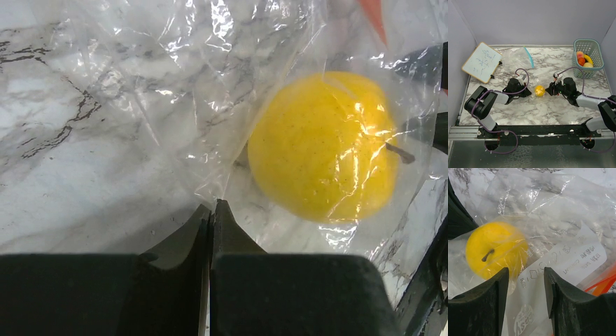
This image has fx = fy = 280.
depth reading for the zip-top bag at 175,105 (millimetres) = 145
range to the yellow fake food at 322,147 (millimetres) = 124
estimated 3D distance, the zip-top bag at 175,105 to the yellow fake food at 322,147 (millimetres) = 77
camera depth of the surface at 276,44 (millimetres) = 189
